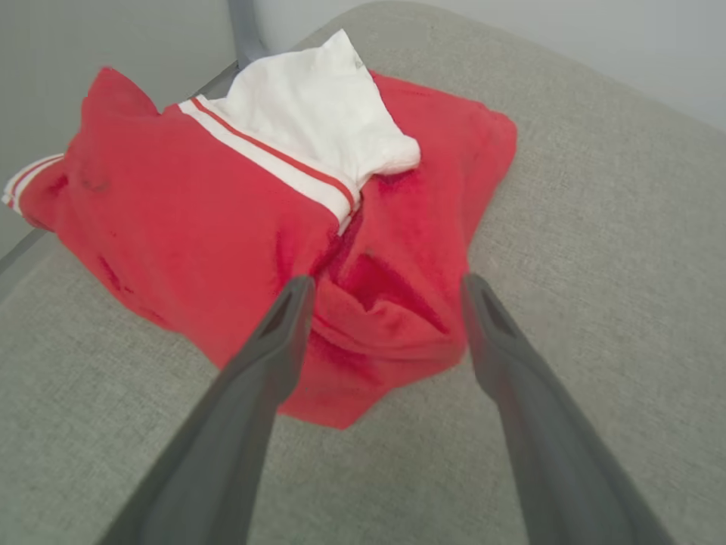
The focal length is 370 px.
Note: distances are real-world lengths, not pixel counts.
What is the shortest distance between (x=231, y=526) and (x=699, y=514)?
194mm

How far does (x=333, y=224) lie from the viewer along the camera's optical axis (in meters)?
0.147

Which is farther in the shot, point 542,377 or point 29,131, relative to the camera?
point 29,131

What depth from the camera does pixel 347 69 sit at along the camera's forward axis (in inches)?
9.14

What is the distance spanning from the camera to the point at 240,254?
0.146m

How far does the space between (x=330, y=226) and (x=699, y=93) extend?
51.8 cm

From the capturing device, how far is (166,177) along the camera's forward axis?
0.166m

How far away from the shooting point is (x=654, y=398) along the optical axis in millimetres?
161

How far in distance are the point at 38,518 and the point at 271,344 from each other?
0.490ft

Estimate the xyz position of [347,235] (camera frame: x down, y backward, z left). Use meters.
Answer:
(-0.015, -0.148, 0.006)

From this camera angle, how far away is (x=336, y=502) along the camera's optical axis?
14.8 cm

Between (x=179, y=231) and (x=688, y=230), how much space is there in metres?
0.286

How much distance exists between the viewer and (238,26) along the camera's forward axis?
2.117 ft

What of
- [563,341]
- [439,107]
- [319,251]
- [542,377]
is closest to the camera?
[542,377]

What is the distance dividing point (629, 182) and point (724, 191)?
8.3 cm

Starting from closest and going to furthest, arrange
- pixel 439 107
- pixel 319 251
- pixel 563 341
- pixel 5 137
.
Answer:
pixel 319 251, pixel 563 341, pixel 439 107, pixel 5 137

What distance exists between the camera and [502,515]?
143 millimetres

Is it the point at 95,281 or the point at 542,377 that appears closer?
the point at 542,377

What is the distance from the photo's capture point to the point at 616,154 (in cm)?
24.3

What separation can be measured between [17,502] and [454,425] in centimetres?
17.8

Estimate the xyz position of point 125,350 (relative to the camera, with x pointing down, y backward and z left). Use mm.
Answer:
(35, -176, 107)

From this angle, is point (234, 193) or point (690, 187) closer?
point (234, 193)

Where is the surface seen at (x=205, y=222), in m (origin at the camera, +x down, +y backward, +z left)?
(-0.020, -0.153, 0.063)
